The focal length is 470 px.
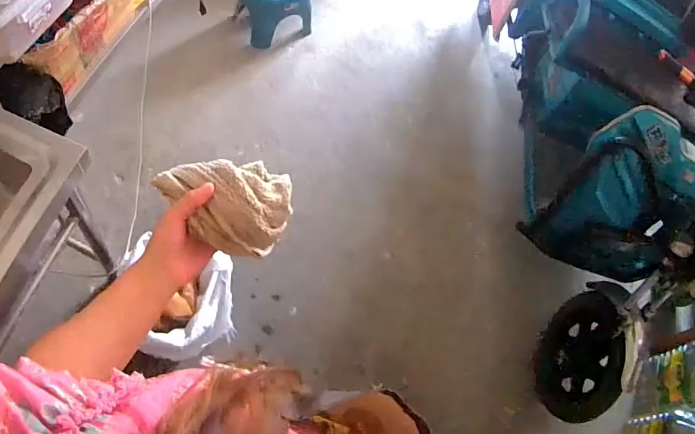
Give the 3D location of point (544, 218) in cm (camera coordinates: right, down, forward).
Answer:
(67.1, 2.3, 149.0)

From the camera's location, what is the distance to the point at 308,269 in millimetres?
1526

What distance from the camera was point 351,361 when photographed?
56.05 inches

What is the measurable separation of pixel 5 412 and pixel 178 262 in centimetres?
29.9

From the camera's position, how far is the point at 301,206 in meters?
1.610

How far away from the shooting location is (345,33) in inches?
78.00

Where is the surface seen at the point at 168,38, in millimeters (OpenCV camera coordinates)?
(-699, -715, 1683)

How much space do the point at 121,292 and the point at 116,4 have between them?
971 millimetres

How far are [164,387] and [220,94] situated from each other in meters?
1.598

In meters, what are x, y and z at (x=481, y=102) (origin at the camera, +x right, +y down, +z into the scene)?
(0.572, -0.450, 1.866)

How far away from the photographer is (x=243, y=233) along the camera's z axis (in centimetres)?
48.1

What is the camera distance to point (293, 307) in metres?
1.452

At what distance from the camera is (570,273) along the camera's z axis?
4.946 feet

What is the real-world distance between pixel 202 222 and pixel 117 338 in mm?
148

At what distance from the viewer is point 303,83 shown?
1.774 m

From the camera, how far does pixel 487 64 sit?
2.064m
